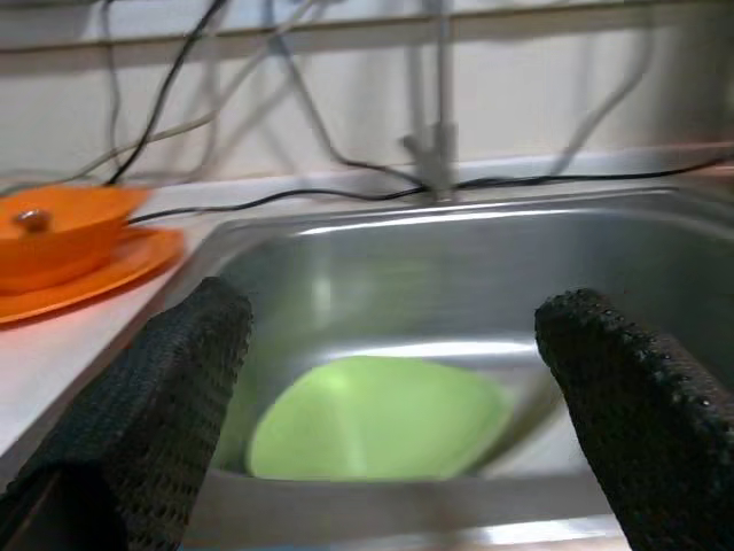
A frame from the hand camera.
Operator: distance from camera to the spot at pixel (207, 57)?
Robot: approximately 20.9 inches
Operator: For the spot at pixel (176, 115) and the spot at pixel (10, 405), whose distance to the camera is larger?
Robot: the spot at pixel (176, 115)
Operator: Report the depth difference of the spot at pixel (232, 124) with respect to the light green plate seen at (374, 418).
Robot: approximately 4.0 inches
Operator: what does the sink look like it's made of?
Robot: shiny metal, probably stainless steel
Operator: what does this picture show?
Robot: a gripper's two dark, textured fingers reach toward a kitchen sink with a light green dish in it, with some orange dishware on the counter to the left.
Operator: Please report the distance between the lens and the faucet seen at (439, 86).
Robot: approximately 19.4 inches
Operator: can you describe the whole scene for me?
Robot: it's a slightly blurry view of a sink with a green dish lying in the basin and a gripper's dark fingers on either side. an orange container sits on an orange plate on the counter to the left. several cables run along the pale wall and counter behind the sink.
